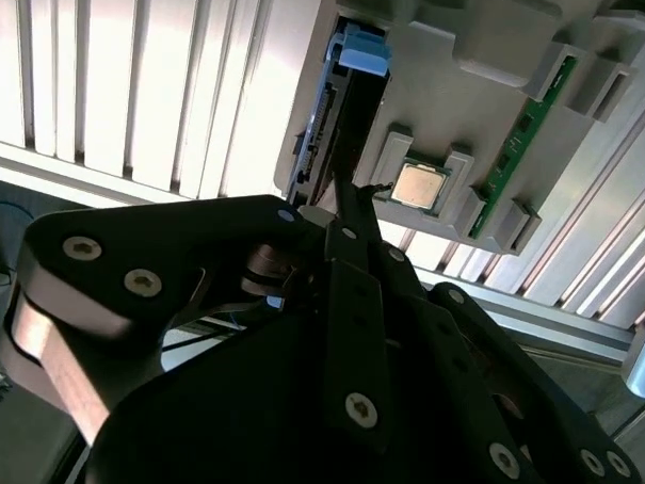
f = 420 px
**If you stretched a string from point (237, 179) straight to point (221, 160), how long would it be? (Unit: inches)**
Approximately 0.8 inches.

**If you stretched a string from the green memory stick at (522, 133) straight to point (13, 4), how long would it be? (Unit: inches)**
Approximately 14.1 inches.

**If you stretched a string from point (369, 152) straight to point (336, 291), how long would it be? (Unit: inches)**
Approximately 9.4 inches.

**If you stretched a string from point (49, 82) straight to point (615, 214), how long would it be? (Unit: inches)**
Approximately 17.7 inches.

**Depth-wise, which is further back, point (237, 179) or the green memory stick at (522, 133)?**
Point (237, 179) is farther.

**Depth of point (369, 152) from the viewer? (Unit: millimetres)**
Point (369, 152) sits about 313 millimetres away.

